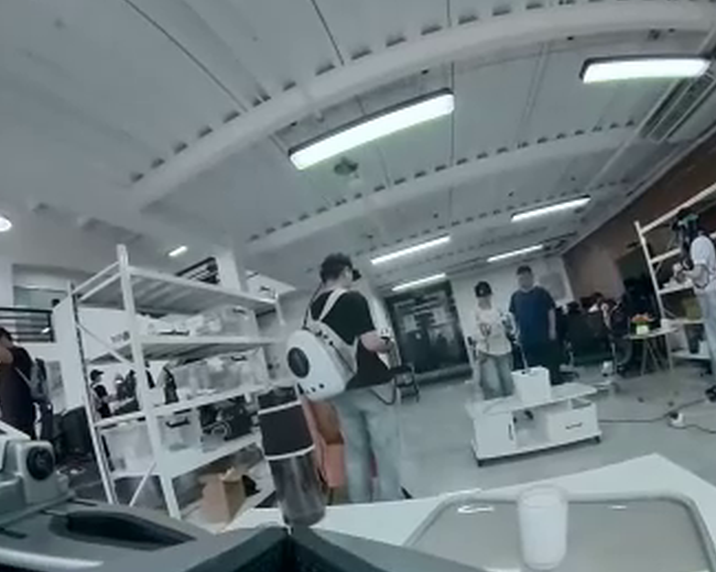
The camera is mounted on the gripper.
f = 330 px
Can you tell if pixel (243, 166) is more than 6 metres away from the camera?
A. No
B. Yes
A
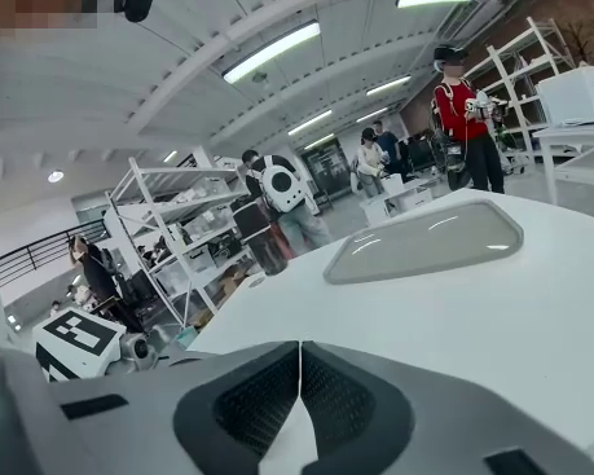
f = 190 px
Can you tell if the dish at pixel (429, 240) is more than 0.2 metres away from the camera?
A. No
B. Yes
B
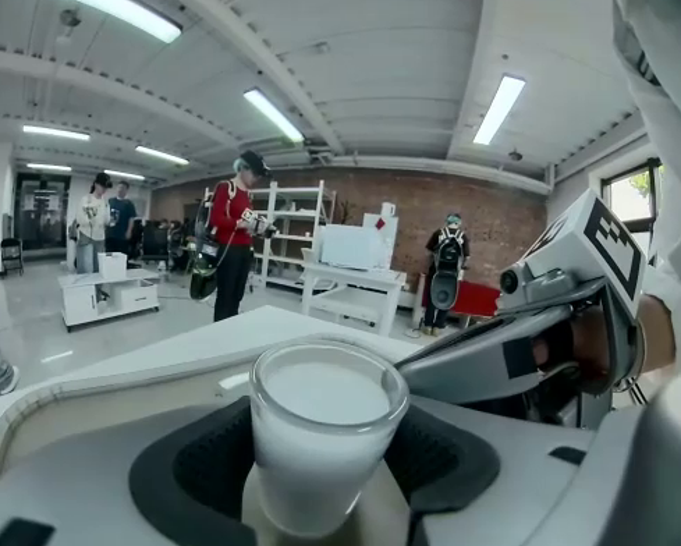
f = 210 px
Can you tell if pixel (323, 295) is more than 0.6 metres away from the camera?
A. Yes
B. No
A
